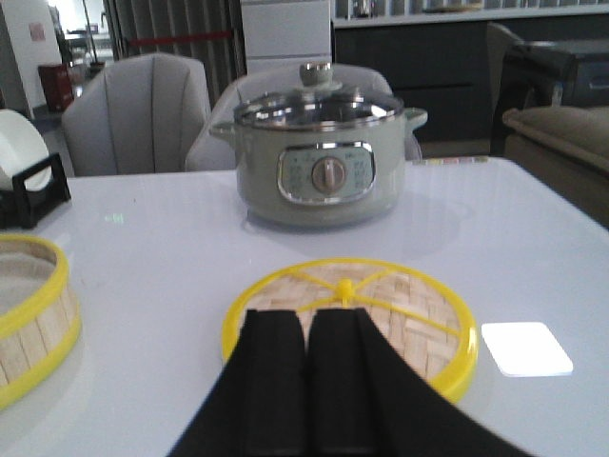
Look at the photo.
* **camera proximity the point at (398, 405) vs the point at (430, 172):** the point at (398, 405)
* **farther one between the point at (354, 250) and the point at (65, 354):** the point at (354, 250)
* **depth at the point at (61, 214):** 74 centimeters
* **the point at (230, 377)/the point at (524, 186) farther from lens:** the point at (524, 186)
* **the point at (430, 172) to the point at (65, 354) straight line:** 63 centimeters
